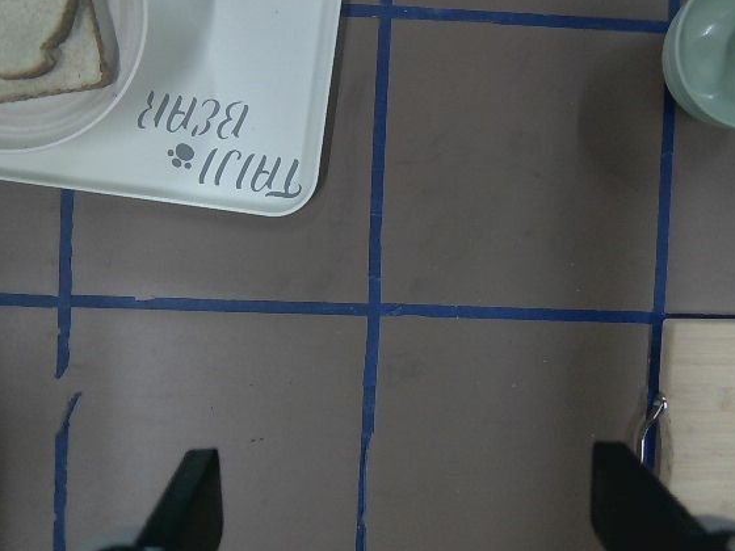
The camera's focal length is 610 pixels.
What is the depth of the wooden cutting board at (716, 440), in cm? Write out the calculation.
True size ~ 15.8 cm
Opposite edges: (716, 320), (716, 514)
Apparent size = 514 - 320 = 194 px
Depth = focal length * true size / apparent size = 610 * 15.8 / 194 = 49.7 cm
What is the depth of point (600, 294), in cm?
49.6
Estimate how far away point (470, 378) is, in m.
0.494
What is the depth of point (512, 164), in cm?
48.9
